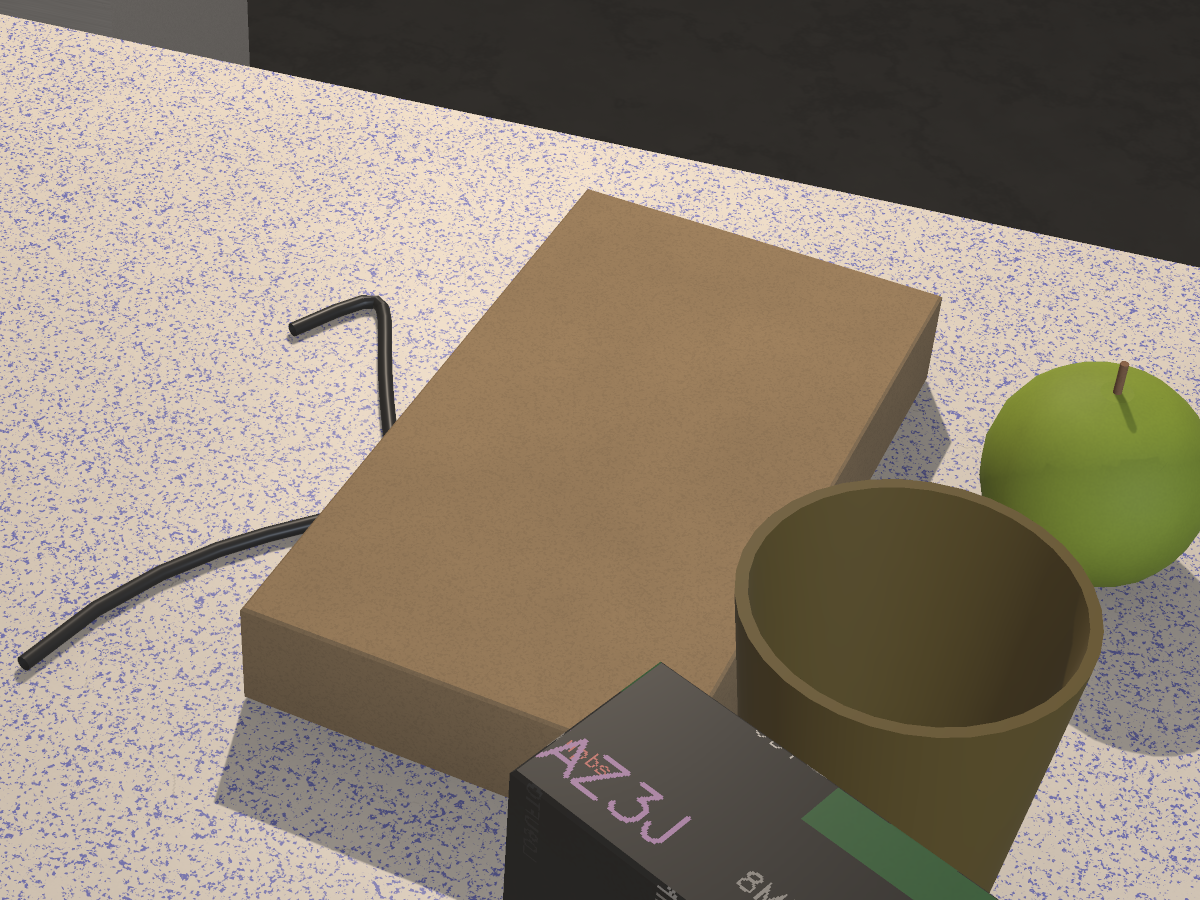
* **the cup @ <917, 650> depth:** 58.5 cm
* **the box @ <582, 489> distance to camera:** 66.0 cm
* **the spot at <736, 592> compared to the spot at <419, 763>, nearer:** the spot at <736, 592>
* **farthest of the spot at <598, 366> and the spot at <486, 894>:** the spot at <598, 366>
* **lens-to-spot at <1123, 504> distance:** 65.2 cm
